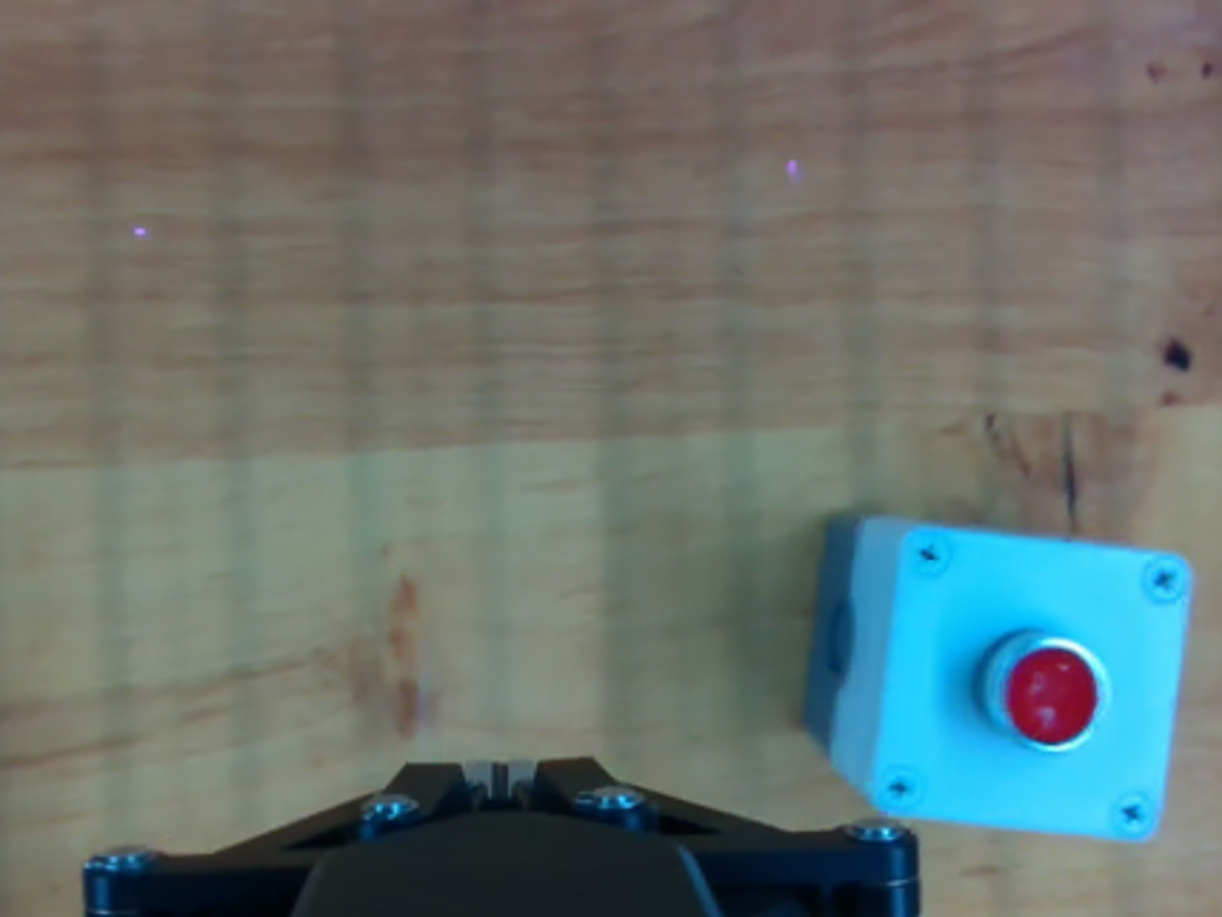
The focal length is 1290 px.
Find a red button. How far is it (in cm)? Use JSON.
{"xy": [1054, 695], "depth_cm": 31.7}
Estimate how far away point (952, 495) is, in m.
0.413
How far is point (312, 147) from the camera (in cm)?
41.2
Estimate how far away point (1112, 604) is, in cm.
33.0
